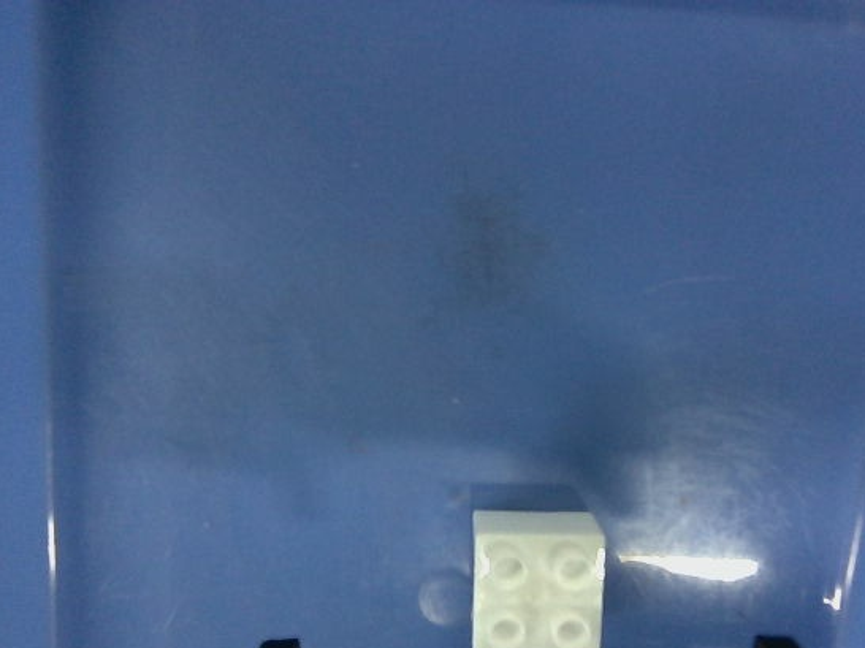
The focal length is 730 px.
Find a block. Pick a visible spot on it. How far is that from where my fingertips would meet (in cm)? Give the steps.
Where the fingertips would meet: at (529, 646), depth ≈ 16.0 cm
Block: at (541, 561), depth ≈ 18.7 cm
Forward = object depth - fingertip depth = 18.7 - 16.0 = 2.7 cm
Right of the fingertips ≈ 0.5 cm
Down from the fingertips ≈ -1.2 cm
Straight-line distance = √(forward² + right² + down²) = √(2.7² + 0.5² + (-1.2)²) = 3.0 cm
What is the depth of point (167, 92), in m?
0.187
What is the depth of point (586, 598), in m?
0.189
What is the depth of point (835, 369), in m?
0.200
